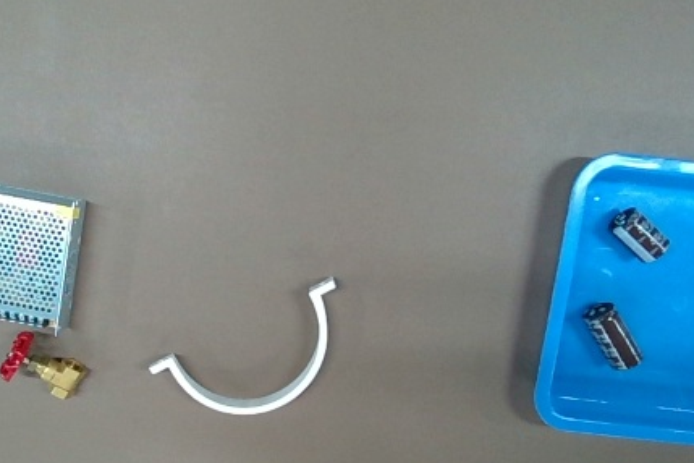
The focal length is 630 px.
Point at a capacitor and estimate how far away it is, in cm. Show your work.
Pixel: (610, 335)
Edge pixels: (594, 305), (630, 368)
Size in pixels = √((630 - 594)² + (368 - 305)²) = 73 px
Actual size ≈ 6.9 cm
Depth = focal length · actual size / size in pixels = 630 · 6.9 / 73 = 59.5 cm
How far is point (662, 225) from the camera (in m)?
0.594
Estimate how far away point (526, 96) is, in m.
0.580
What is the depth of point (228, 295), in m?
0.619
